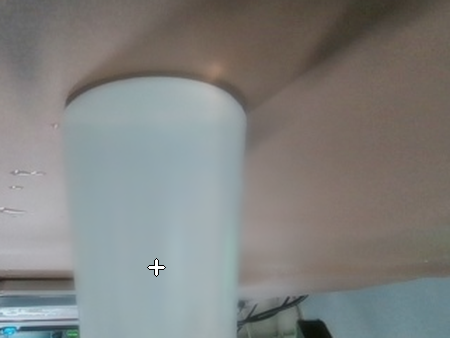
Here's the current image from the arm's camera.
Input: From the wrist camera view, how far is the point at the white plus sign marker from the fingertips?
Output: 1.9 cm.
